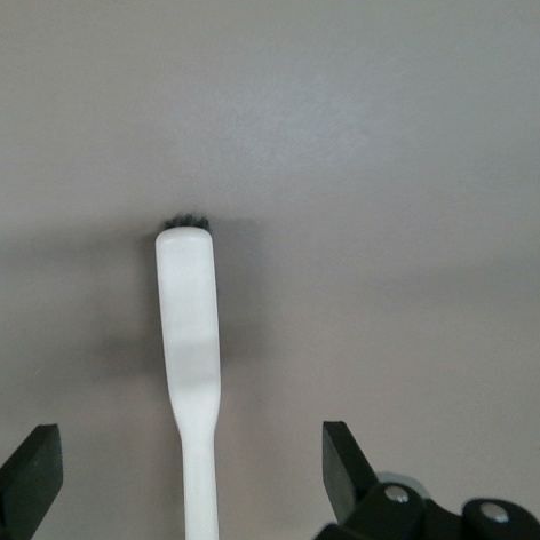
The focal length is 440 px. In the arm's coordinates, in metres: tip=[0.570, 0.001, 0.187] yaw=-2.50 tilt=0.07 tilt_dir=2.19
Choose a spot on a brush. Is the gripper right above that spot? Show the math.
Brush: at (189, 324)
Spot straight below the gripper: (204, 315)
Error right in the picture ≈ -0.010 m
Error up in the picture ≈ -0.006 m
Picture right, in the arm's axes = (cos(yaw), sin(yaw)) = (cos(-2.50), sin(-2.50)) = (-0.801, -0.598)
Picture up, in the arm's axes = (-sin(yaw), cos(yaw)) = (0.598, -0.801)
Move = error right * picture right + error up * picture up = -0.010 * (-0.801, -0.598) + (-0.006) * (0.598, -0.801) = (0.004, 0.011) m
New position = tip + move = (0.570, 0.001) + (0.004, 0.011) = (0.574, 0.012) m
Length of the move = sqrt(0.004^2 + 0.011^2) = 0.012 m
Lined up (within 0.02 m)? 0.012 < 0.02, so yes
